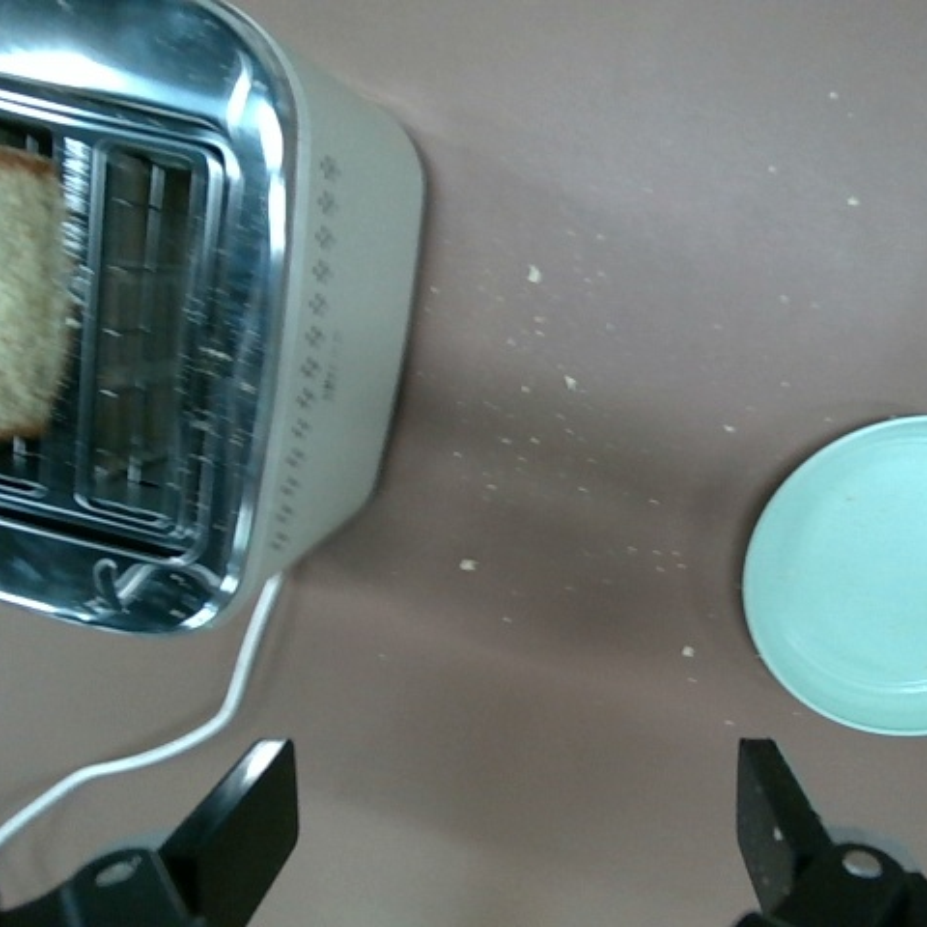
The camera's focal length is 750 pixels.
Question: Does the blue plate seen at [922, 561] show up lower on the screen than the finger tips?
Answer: no

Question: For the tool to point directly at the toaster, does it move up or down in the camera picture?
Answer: up

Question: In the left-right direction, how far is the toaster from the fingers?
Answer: left 10.2 cm

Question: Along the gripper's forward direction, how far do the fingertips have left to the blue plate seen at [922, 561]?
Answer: ~28.3 cm

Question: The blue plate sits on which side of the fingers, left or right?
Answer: right

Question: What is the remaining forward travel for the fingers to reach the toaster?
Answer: ~10.7 cm

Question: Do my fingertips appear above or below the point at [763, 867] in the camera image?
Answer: above

